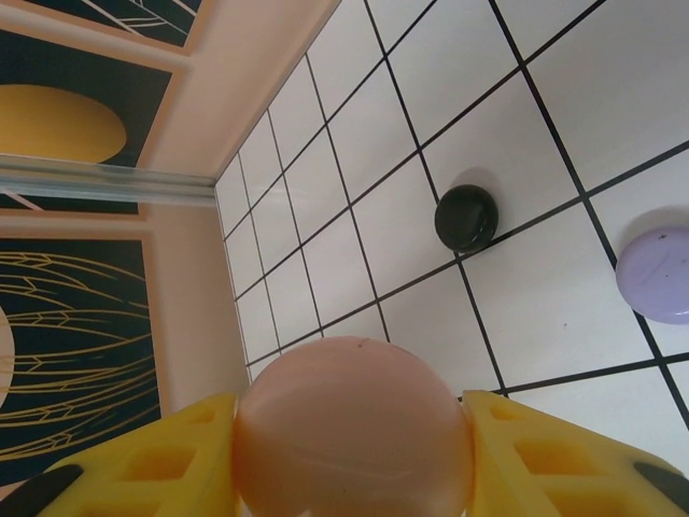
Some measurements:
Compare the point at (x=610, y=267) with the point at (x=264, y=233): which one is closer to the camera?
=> point at (x=610, y=267)
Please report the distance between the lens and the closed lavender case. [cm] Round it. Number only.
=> 21
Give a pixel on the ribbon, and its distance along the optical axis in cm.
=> No ribbon visible
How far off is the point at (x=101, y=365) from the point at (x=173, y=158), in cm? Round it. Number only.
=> 33
